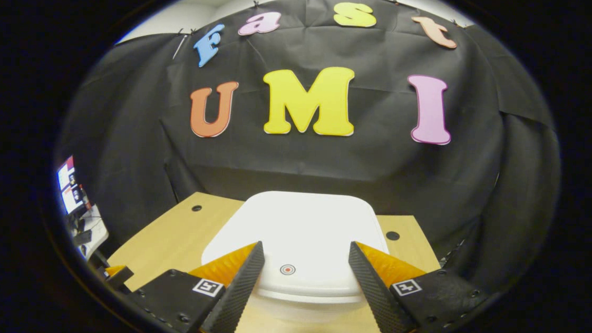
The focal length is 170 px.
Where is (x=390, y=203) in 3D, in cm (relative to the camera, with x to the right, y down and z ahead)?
(39.1, 17.0, 60.1)

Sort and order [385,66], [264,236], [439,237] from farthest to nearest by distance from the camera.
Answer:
[439,237], [385,66], [264,236]

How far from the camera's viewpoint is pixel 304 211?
0.229 metres

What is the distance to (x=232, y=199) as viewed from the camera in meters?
0.797

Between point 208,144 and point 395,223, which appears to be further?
point 208,144

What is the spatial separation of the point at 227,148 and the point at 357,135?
0.554 meters

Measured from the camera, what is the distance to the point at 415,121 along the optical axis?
1.515 ft

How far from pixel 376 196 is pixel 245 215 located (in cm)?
55.9

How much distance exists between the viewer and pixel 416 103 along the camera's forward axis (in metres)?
0.441

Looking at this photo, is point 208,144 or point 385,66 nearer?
point 385,66

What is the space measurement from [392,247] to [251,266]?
530 mm

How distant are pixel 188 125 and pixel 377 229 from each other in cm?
94.9

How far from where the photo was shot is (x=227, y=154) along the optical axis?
28.83 inches

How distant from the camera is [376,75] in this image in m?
0.474

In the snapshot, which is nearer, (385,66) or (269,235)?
(269,235)

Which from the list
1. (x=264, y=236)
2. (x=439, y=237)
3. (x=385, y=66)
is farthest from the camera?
(x=439, y=237)

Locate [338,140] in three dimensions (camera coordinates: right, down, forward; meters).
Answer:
(0.152, -0.107, 0.596)

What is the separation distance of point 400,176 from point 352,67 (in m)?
0.505

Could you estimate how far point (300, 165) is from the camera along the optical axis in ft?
2.177

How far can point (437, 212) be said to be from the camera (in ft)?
1.699

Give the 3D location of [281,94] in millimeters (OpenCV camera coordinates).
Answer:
(-61, -318, 594)

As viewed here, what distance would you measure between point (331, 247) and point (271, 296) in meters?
0.086

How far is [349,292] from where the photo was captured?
0.303 ft
